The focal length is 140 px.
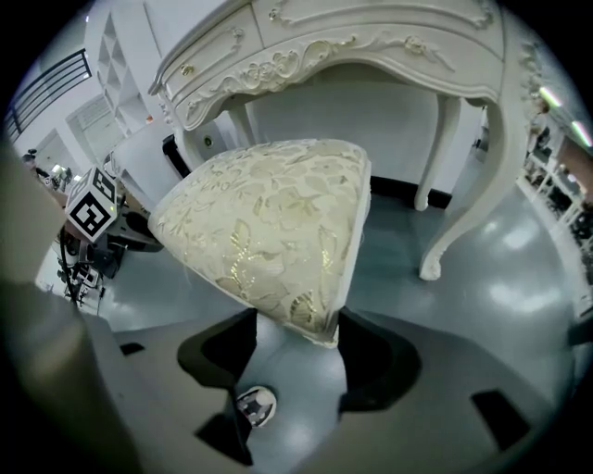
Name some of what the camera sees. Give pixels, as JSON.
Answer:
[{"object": "carved white table", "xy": [371, 36]}, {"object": "glossy grey-blue floor", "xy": [519, 277]}]

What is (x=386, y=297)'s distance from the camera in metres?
0.414

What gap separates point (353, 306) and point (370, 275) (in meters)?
0.131

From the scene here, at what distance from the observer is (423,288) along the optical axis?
39.0cm

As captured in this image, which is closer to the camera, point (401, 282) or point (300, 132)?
point (401, 282)

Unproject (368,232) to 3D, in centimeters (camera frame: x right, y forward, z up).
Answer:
(30.6, 56.8, 2.9)

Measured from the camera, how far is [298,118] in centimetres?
56.5

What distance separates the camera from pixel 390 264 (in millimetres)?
472

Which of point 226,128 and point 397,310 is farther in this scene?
point 226,128

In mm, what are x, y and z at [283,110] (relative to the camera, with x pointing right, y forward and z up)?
(-72, 551, 643)

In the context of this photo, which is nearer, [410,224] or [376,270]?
[376,270]

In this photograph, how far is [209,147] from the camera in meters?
0.614

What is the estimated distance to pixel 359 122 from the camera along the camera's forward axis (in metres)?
0.478

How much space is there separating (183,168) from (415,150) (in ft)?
3.711

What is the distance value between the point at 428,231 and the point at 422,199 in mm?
156

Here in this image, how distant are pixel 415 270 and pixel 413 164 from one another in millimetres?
486

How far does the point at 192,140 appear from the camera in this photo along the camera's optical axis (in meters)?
0.398

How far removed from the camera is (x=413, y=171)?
522 millimetres
